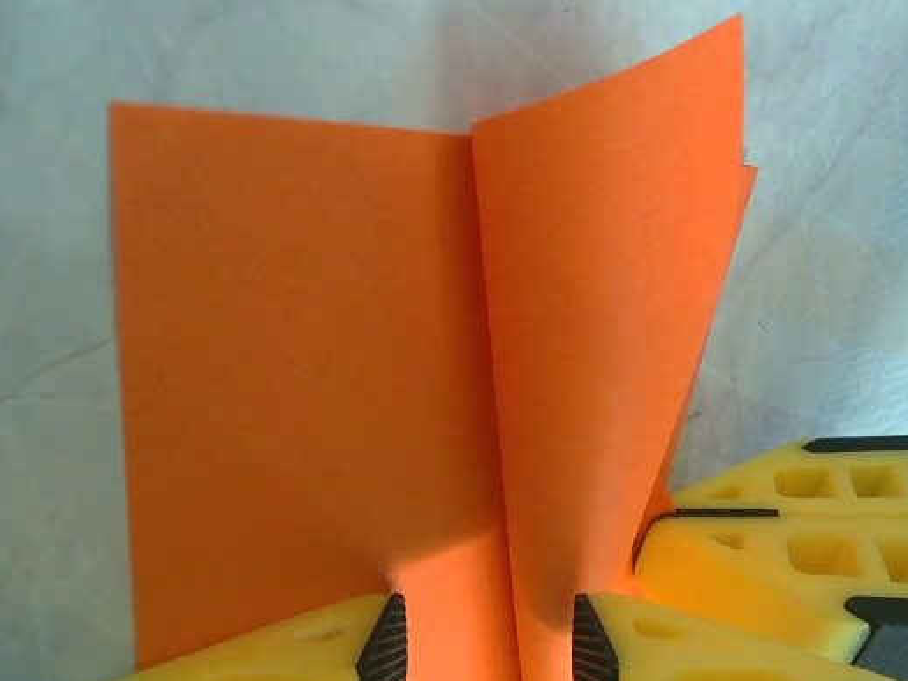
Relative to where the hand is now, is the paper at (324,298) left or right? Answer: left
